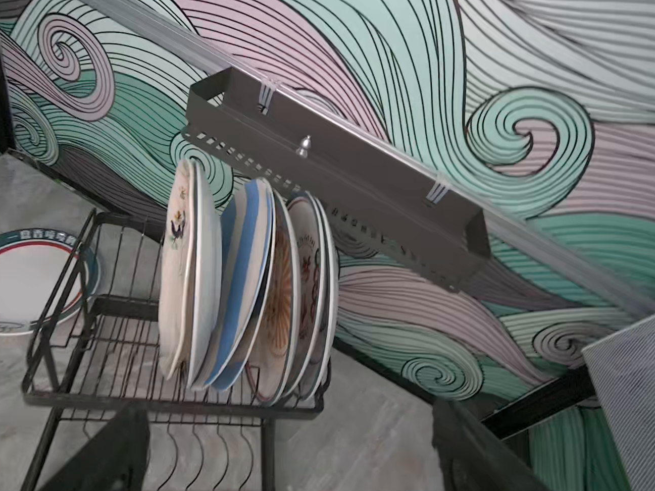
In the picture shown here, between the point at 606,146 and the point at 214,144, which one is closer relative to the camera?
the point at 214,144

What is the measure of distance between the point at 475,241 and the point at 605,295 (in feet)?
0.71

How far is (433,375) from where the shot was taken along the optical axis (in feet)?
2.45

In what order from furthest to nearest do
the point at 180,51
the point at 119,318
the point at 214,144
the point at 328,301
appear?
the point at 119,318
the point at 180,51
the point at 214,144
the point at 328,301

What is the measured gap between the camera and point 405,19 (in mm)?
415

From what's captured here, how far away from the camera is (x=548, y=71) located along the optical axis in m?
0.42

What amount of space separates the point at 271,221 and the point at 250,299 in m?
0.06

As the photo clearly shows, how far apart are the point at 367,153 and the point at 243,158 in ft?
0.58

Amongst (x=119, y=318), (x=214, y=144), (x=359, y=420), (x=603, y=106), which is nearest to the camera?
(x=214, y=144)

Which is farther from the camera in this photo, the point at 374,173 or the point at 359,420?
the point at 359,420

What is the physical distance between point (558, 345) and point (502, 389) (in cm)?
14.4

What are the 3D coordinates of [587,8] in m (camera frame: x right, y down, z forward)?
(0.268, -0.232, 0.380)

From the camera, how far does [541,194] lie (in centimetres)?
50.1

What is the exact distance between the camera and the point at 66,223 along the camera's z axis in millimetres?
605

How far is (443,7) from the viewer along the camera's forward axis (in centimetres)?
40.1

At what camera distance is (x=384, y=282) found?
65.0cm

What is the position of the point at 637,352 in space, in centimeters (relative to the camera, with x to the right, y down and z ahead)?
(39.2, 12.7, 50.2)

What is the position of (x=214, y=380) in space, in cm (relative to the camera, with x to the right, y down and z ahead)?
(-9.3, 10.2, 27.3)

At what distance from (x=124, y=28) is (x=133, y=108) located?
0.12 metres

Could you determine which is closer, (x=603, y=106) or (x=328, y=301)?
(x=328, y=301)

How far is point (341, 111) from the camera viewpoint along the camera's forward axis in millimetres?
491

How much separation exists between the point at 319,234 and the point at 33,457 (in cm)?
44.8

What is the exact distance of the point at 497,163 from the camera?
0.49 metres
